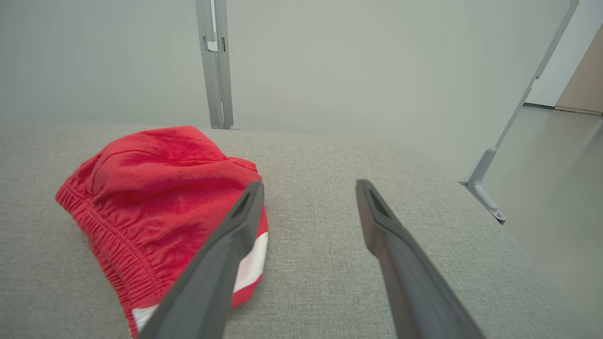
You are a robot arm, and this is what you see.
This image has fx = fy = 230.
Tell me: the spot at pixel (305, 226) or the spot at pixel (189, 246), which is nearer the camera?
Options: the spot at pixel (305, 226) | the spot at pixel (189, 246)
the spot at pixel (189, 246)
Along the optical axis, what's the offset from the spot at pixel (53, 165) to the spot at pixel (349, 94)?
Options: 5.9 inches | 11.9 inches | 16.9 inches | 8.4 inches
16.9 inches
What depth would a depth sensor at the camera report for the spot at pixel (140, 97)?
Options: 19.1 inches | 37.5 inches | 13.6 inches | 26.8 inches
26.8 inches
